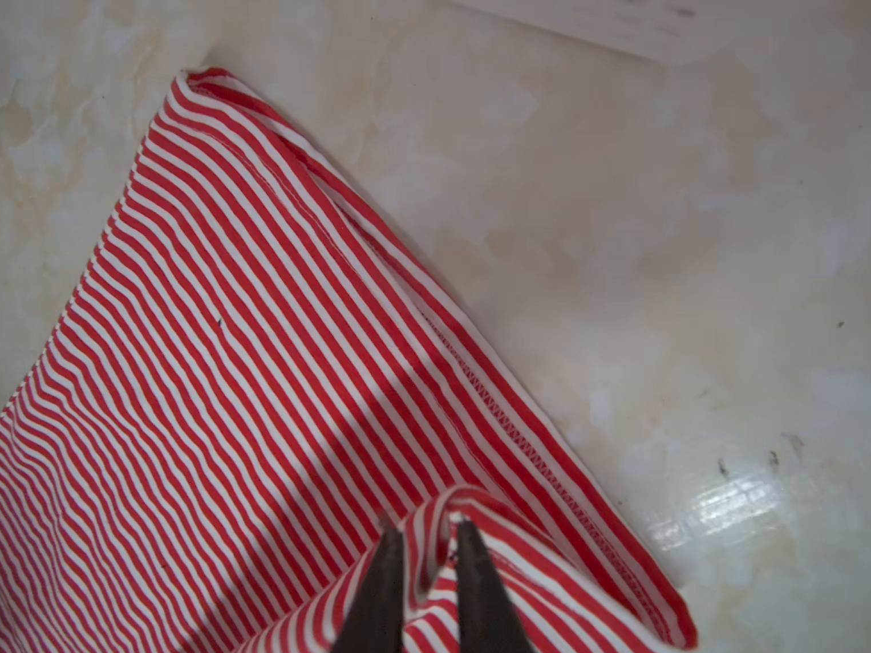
The striped cloth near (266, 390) lies ahead of the gripper tips, along the gripper axis, by 8.4 centimetres.
To center on the striped cloth, the arm must translate left.
